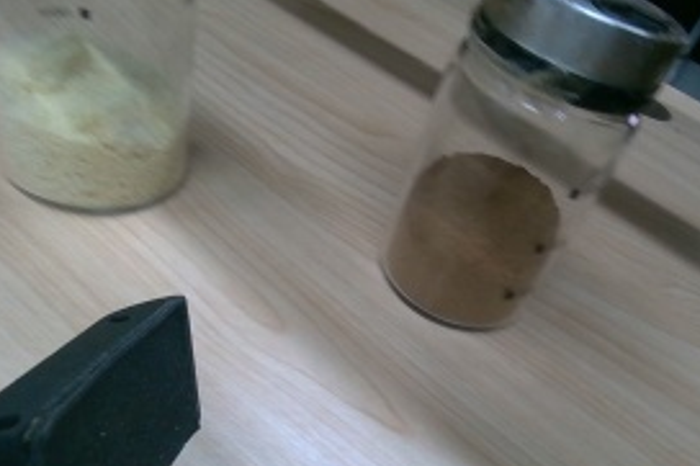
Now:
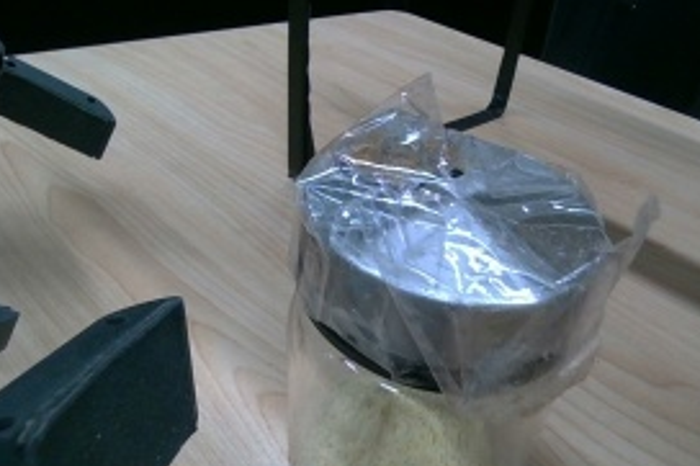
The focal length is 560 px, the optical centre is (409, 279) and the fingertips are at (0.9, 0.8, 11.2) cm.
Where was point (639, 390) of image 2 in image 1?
[351, 132]
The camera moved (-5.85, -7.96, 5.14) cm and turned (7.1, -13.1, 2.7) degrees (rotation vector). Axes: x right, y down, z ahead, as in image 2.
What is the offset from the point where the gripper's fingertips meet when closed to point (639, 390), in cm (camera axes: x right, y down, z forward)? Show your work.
Match in image 1: (351, 132)
Lens distortion: small
Without the rotation = (351, 132) rotated by (-7.1, 13.1, -2.7) degrees = (474, 204)
Disparity in y = 204 - 390 = -186 px
Pixels from centre = 204 - 279 = -75 px
Depth = (focal length × move down - pixels from centre × move ahead) / disparity = (560 × (-7.96) - (-75) × 5.14) / (-186) = (-4457.6 - (-385.5)) / (-186) = -4072.1 / (-186) = 21.9 cm
Right of the camera = (x - centre x) × depth / focal length = (639 - 409) × 21.9 / 560 = 9.0 cm
Down from the camera = (y - centre y) × depth / focal length = (390 - 279) × 21.9 / 560 = 4.3 cm
From the fingertips = (right, down, depth) - fingertips = (9.0, 4.3, 21.9) - (0.9, 0.8, 11.2) = (8.1, 3.5, 10.7) cm
Is that point where the fingertips would close? no
